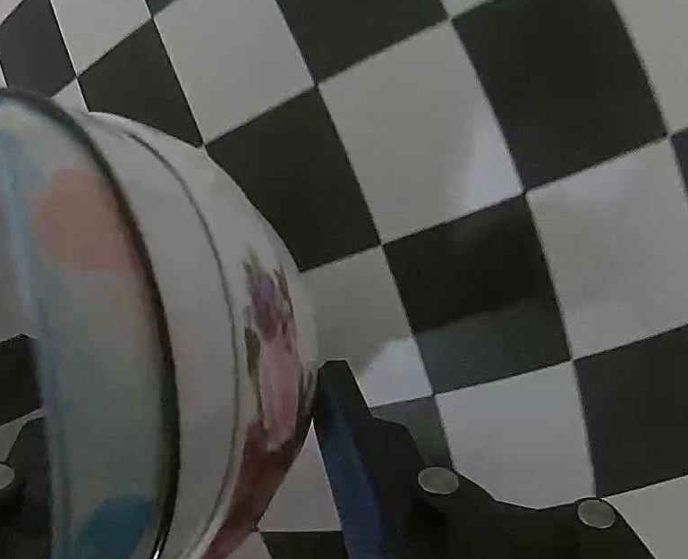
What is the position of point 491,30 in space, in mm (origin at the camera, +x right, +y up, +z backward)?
(31, 47, -99)

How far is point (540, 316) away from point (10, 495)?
0.10m

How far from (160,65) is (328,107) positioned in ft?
0.16

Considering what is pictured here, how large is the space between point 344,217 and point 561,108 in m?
0.05

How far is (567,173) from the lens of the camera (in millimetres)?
103

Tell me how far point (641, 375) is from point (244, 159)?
0.10 meters

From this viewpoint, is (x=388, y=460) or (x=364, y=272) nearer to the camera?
(x=388, y=460)

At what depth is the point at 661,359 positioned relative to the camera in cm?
10.5

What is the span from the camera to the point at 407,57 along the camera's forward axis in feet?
0.35

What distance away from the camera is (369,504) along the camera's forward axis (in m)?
0.08

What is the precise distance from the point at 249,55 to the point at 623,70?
82 mm

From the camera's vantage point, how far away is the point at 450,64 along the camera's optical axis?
0.343ft

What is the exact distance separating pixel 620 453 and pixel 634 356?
2.4cm

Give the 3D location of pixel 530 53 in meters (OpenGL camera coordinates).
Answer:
(0.038, 0.042, -0.098)

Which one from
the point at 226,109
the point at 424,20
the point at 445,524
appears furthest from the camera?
the point at 226,109

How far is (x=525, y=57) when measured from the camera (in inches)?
3.88

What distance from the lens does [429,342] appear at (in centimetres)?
12.4

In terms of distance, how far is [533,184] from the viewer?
0.11m

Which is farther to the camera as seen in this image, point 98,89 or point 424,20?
point 98,89

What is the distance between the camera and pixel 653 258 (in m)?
0.10

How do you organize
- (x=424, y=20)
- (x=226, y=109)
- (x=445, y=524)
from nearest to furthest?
(x=445, y=524) < (x=424, y=20) < (x=226, y=109)

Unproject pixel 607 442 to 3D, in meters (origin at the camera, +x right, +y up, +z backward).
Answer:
(0.062, -0.037, -0.114)

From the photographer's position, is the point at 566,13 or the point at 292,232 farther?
the point at 292,232
